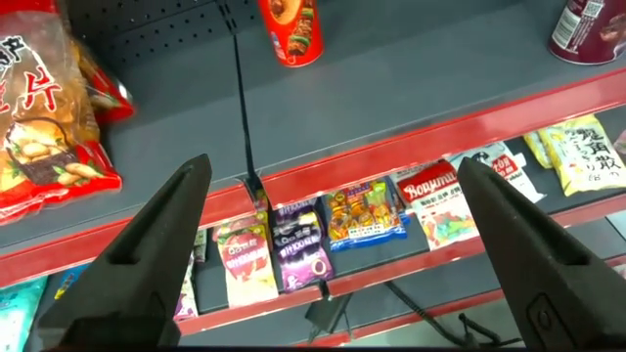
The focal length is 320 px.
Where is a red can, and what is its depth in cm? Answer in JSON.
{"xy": [290, 15], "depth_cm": 35.8}
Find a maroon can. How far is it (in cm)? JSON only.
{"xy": [588, 39], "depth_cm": 30.2}
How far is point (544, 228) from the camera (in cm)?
8.9
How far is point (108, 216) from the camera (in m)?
0.345
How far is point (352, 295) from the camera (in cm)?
100.5
